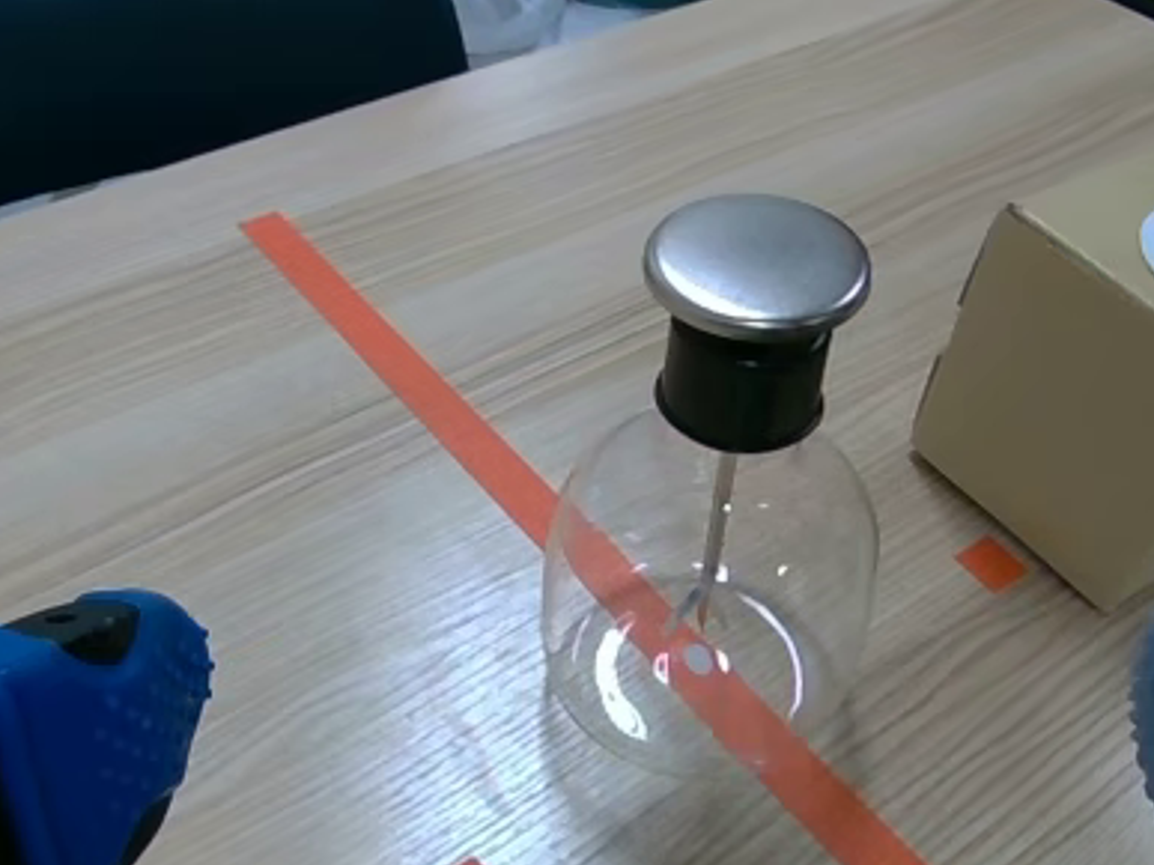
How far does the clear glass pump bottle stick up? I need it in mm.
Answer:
~153 mm
